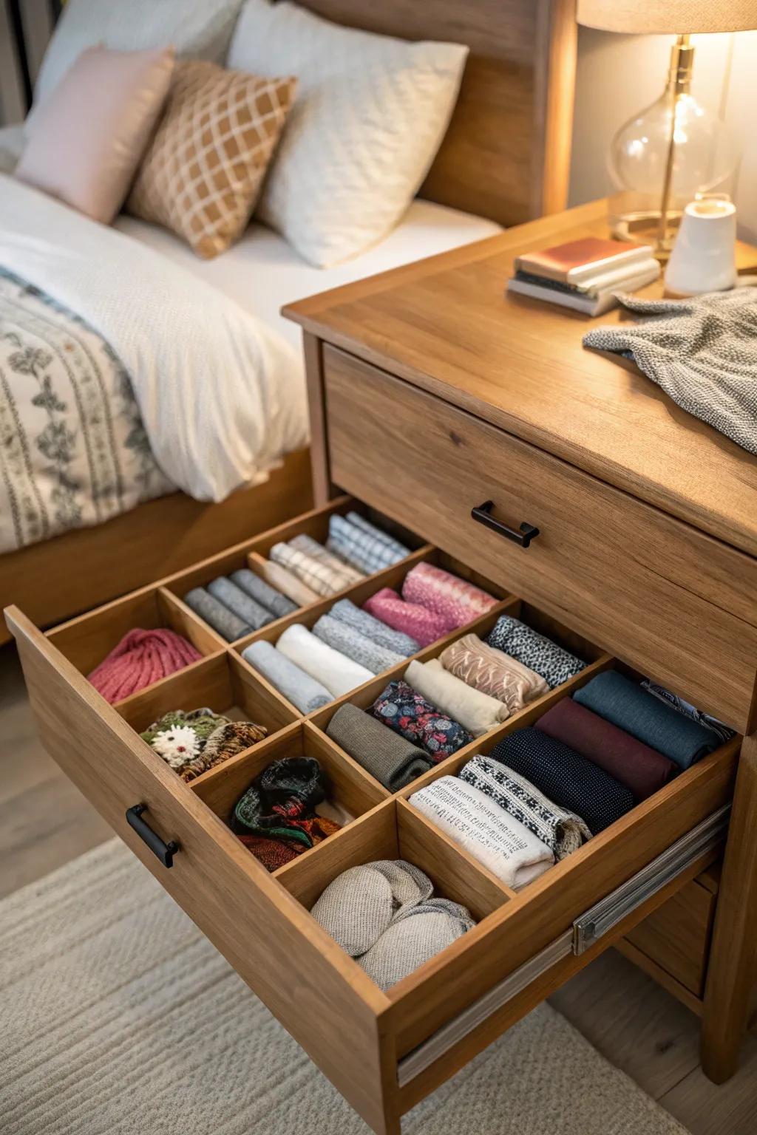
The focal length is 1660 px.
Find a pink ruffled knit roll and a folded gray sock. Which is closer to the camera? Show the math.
Pink ruffled knit roll: at (141, 662), depth: about 238.0 cm
Folded gray sock: at (369, 901), depth: about 199.0 cm
Compare the depths: 199.0 < 238.0
Closer: folded gray sock
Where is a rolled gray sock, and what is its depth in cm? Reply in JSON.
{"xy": [377, 748], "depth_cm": 212.9}
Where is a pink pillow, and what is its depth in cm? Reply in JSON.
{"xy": [95, 129], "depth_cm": 339.6}
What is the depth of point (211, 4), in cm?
355.6
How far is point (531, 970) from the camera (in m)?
1.91
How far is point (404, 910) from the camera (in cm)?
199.4
